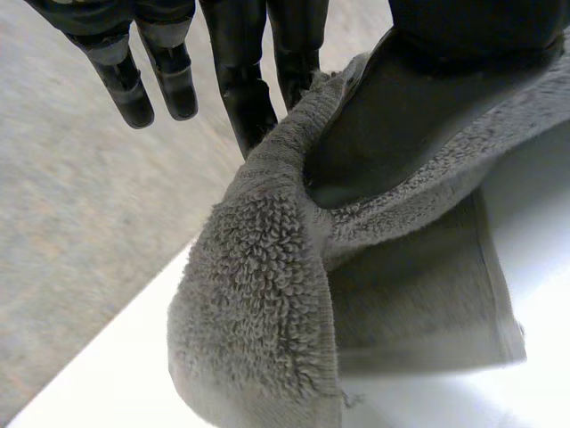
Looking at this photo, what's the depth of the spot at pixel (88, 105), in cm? about 53.2 cm
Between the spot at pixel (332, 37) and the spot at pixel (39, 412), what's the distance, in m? about 0.845 m
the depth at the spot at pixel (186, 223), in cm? about 62.2 cm
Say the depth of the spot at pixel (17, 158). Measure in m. about 0.492 m
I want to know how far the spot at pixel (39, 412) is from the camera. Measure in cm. about 47.9 cm
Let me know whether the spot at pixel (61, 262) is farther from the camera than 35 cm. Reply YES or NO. YES
